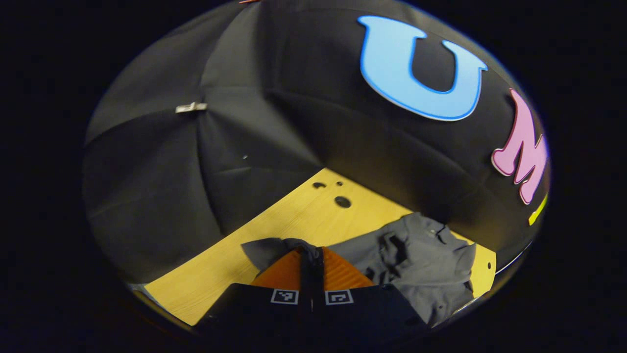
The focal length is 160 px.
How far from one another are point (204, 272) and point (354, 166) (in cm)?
52.6

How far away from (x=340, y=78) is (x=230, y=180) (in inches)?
21.43

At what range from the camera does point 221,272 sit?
8.37 inches

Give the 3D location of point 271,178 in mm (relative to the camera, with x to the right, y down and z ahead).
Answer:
(-165, -7, 603)

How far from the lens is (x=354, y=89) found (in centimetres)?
31.8

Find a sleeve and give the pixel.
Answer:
[267, 248]

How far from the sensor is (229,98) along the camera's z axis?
401mm

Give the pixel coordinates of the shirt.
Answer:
(421, 260)

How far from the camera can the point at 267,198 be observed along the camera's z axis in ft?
2.090

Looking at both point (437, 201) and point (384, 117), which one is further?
point (437, 201)

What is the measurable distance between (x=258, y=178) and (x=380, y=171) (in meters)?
0.448

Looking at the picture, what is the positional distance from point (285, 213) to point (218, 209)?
403 mm

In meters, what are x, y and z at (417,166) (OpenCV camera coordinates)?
(0.284, -0.043, 0.358)

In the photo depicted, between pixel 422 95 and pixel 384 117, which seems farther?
pixel 384 117

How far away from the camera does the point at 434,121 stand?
0.255 m

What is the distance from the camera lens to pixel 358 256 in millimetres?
292

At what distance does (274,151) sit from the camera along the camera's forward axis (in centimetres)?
54.7

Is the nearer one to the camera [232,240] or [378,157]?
[232,240]

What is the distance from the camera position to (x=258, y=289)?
67mm
